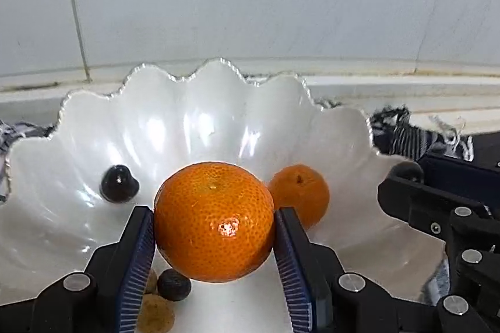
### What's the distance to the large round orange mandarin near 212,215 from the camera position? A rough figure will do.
4 inches

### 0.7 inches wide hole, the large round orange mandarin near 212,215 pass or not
No

